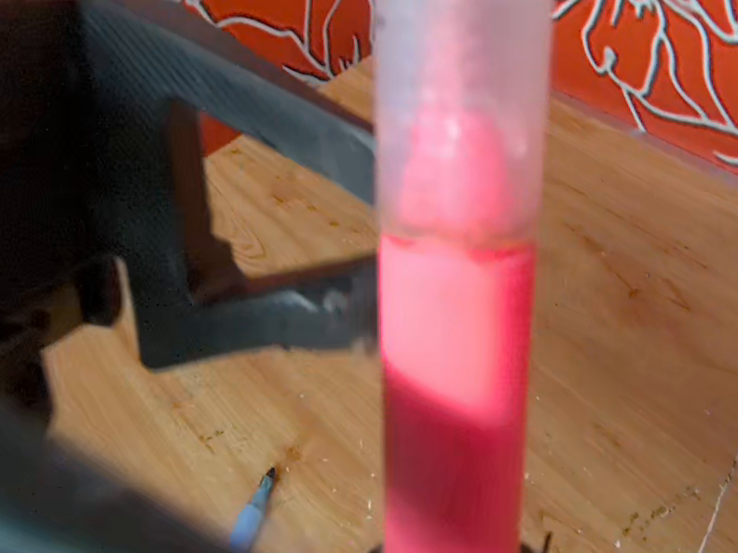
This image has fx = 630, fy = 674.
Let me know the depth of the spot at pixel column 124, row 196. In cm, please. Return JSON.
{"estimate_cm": 13}
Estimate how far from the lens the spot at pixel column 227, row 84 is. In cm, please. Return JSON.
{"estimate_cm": 11}
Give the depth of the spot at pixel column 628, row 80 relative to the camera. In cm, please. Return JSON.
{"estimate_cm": 59}
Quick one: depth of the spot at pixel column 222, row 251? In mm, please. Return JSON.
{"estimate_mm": 130}
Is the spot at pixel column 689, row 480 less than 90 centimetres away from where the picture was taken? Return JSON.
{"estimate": true}
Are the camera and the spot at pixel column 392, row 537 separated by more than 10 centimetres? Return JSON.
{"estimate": false}
